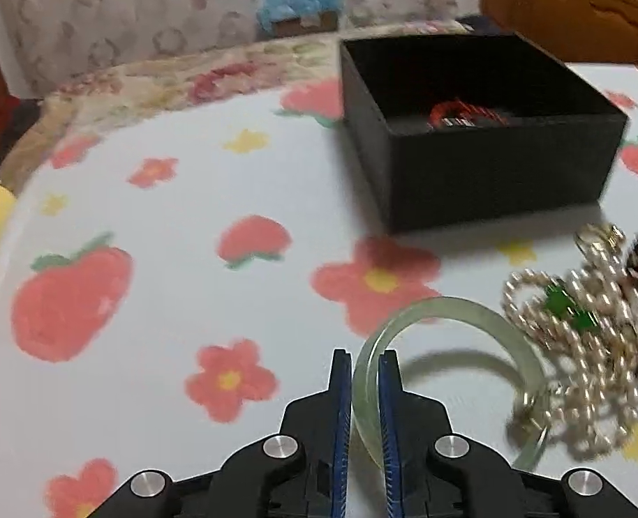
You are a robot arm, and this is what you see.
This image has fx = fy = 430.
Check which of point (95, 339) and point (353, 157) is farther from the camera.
Point (353, 157)
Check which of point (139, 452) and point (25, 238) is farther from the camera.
Point (25, 238)
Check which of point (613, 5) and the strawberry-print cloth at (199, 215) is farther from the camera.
Point (613, 5)
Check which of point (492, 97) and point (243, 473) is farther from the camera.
Point (492, 97)
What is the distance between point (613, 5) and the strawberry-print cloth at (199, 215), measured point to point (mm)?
~1688 mm
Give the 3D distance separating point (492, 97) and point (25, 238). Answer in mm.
~338 mm
